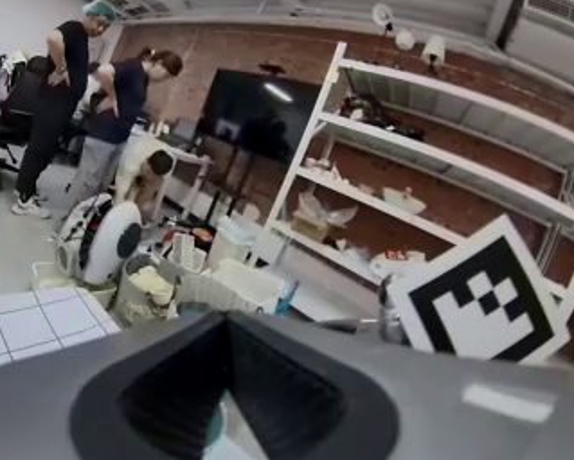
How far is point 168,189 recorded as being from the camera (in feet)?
10.105

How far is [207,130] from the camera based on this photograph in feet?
7.918

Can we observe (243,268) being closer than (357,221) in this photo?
Yes

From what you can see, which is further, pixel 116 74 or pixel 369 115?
pixel 369 115

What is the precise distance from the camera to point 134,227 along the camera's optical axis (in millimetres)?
1098

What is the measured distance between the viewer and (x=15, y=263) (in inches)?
38.28

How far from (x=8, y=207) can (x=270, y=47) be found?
9.697 ft

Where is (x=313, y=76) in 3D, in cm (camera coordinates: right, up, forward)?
(32.5, 149.9, 246.9)

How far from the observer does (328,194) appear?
2.398 m

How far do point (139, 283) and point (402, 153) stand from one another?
191.1 centimetres

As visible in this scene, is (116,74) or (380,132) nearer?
(116,74)

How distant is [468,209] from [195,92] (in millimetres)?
3152

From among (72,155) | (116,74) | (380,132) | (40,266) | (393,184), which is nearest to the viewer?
(40,266)

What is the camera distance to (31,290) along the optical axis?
938mm

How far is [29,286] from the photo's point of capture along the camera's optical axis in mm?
944

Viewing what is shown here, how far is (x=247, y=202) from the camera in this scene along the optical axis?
2.752 metres

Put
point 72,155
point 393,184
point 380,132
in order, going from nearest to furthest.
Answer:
1. point 380,132
2. point 393,184
3. point 72,155

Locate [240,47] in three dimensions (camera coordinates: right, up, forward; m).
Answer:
(-0.467, 2.160, 2.748)

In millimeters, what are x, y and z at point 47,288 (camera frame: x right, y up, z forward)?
(-1042, -313, 926)

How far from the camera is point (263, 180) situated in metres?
2.686

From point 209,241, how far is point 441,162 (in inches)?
67.99

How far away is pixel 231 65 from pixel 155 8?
215.7cm

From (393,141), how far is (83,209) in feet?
5.822
